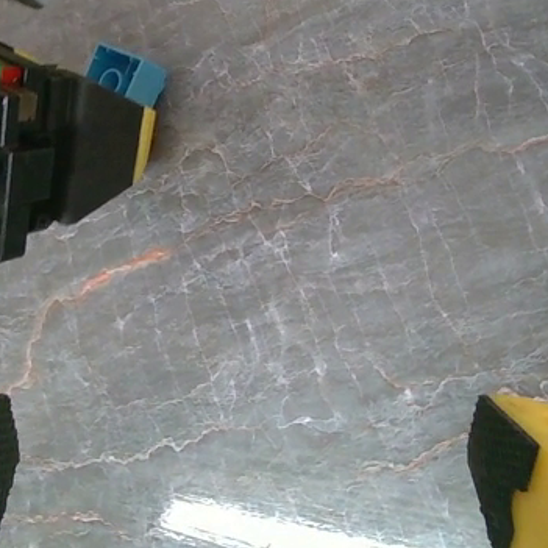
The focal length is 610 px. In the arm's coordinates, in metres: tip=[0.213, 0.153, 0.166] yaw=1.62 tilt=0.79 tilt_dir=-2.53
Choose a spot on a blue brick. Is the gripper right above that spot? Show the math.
Blue brick: pixel (116, 69)
Where the gripper would land: (435, 356)
Gap right in the image ≈ -0.132 m
Gap up in the image ≈ 0.128 m
Image right, in the arm's axes = (cos(yaw), sin(yaw)) = (cos(1.62), sin(1.62)) = (-0.049, 0.999)
Image up, in the arm's axes = (-sin(yaw), cos(yaw)) = (-0.999, -0.049)
Move = gap right × image right + gap up × image up = -0.132 × (-0.049, 0.999) + 0.128 × (-0.999, -0.049) = (-0.121, -0.138) m
Goal = tip + move = (0.213, 0.153) + (-0.121, -0.138) = (0.092, 0.015) m
Distance to move = √((-0.121)² + (-0.138)²) = 0.184 m
Lined up (within 0.02 m)? 0.184 ≥ 0.02, so no
